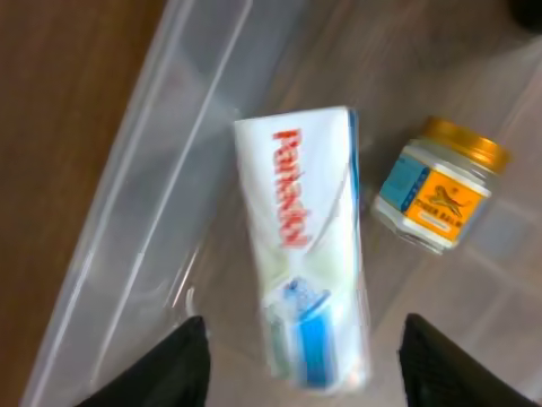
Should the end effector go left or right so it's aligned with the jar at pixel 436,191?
right
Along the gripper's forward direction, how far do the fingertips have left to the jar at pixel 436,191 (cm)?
6.3
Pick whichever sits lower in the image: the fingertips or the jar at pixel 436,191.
the fingertips
